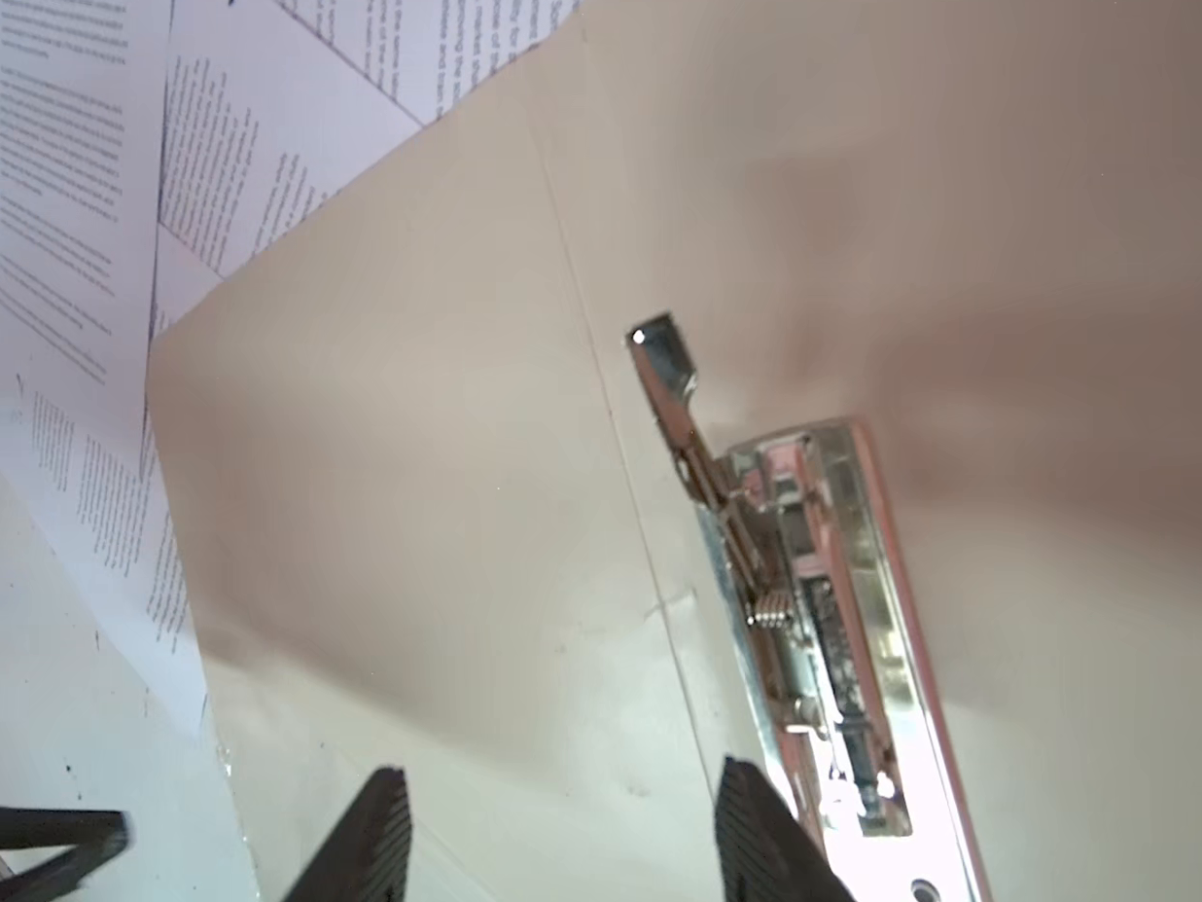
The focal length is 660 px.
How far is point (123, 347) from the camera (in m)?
0.315
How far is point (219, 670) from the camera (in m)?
0.299
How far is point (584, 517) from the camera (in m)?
0.180
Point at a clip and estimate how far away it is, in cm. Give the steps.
Pixel: (820, 646)
Opposite edges: (737, 653), (909, 596)
Apparent size = √((909 − 737)² + (653 − 596)²) = 181 px
Real size ≈ 4.1 cm
Distance from the camera = focal length × real size / apparent size = 660 × 4.1 / 181 = 15.0 cm
